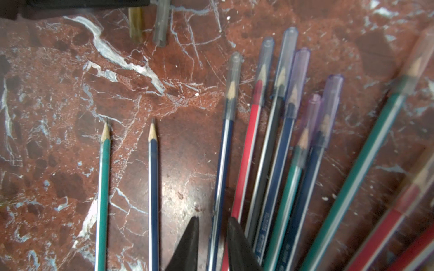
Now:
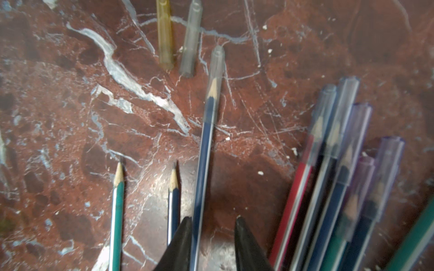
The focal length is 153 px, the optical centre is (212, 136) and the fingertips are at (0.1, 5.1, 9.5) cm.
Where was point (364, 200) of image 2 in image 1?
[313, 132]
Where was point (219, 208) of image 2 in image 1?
[192, 155]
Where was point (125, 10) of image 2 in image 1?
out of view
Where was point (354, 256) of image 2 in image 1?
[309, 182]
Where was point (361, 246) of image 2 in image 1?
[313, 172]
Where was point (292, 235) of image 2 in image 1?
[254, 172]
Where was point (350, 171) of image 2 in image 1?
[296, 106]
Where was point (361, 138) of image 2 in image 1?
[303, 77]
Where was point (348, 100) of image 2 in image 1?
[290, 48]
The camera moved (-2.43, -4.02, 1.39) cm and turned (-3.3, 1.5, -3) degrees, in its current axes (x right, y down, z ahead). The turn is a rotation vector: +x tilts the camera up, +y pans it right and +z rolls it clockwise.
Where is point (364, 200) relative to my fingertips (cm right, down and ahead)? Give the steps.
Match in image 1: (313, 132)
Lens distortion: small
Without the rotation = (313, 132) rotated by (3.3, -1.5, 3) degrees = (308, 128)
Shift in y = 128 - 200 = -72 px
Pixels from centre = 128 - 136 = -8 px
Depth = (focal length * move down - pixels from centre * move ahead) / shift = (153 * (-4.02) - (-8) * 1.39) / (-72) = (-615.06 - (-11.12)) / (-72) = -603.94 / (-72) = 8.4 cm
Right of the camera ~ 8.4 cm
Down from the camera ~ 3.3 cm
Offset = (right, down, depth) - fingertips = (8.4, 3.3, 8.4) - (0.1, 5.1, 9.5) = (8.3, -1.8, -1.1) cm
Would closing now pinch that exact spot? no
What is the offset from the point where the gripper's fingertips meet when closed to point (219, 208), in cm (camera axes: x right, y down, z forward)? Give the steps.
Match in image 1: (192, 155)
Lens distortion: small
Without the rotation = (192, 155) rotated by (3.3, -1.5, 3) degrees = (187, 145)
Shift in y = 145 - 208 = -63 px
Pixels from centre = 145 - 136 = 9 px
Depth = (focal length * move down - pixels from centre * move ahead) / shift = (153 * (-4.02) - 9 * 1.39) / (-63) = (-615.06 - 12.51) / (-63) = -627.57 / (-63) = 10.0 cm
Right of the camera ~ 0.4 cm
Down from the camera ~ 4.4 cm
Offset = (right, down, depth) - fingertips = (0.4, 4.4, 10.0) - (0.1, 5.1, 9.5) = (0.3, -0.7, 0.5) cm
Would closing now pinch that exact spot? maybe
